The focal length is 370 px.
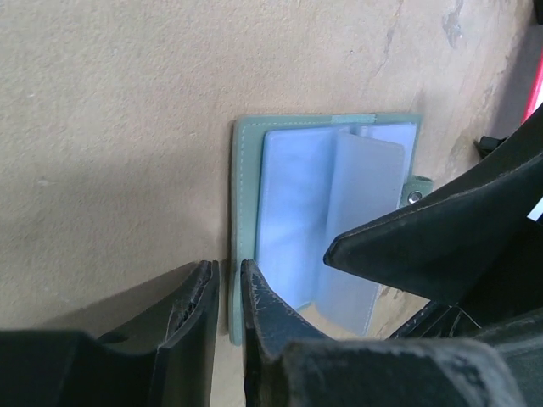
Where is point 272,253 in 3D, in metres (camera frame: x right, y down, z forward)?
(0.000, 0.024, 0.172)

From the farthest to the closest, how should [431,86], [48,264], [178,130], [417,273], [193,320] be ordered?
[431,86] > [417,273] > [178,130] > [48,264] > [193,320]

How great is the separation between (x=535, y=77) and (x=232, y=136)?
332mm

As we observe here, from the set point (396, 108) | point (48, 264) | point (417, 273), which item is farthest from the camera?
point (396, 108)

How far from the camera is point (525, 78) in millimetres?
407

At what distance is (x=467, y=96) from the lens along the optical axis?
0.999ft

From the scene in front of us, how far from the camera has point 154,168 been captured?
124 mm

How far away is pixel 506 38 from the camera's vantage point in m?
0.336

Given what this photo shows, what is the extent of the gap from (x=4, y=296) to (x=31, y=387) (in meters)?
0.092

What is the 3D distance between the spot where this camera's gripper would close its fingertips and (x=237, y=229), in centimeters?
1.7

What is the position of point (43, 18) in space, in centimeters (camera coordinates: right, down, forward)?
(-5.9, -4.8, 9.0)

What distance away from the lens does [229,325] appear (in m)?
0.169

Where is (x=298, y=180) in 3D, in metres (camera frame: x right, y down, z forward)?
(0.012, -0.011, 0.171)

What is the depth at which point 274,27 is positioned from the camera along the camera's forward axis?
0.146 m

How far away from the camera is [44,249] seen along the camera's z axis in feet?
0.342

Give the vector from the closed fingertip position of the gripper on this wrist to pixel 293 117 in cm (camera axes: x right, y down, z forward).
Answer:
(2.7, -6.4, 1.5)

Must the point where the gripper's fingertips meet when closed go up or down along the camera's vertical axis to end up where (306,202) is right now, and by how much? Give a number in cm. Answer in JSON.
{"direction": "up", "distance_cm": 2.7}

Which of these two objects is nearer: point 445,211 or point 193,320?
point 193,320

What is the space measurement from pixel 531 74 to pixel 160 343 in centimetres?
49.4

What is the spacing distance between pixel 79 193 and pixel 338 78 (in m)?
0.133

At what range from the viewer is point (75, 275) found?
0.113 meters

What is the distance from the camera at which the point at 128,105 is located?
0.112 m

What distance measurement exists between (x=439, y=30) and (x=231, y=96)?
0.179 metres

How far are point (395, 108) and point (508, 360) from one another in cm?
17.2

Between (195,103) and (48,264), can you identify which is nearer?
(48,264)

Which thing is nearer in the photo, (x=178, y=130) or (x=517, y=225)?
(x=178, y=130)

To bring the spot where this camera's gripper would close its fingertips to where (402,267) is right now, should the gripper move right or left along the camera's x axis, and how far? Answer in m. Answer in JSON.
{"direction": "right", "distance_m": 0.070}
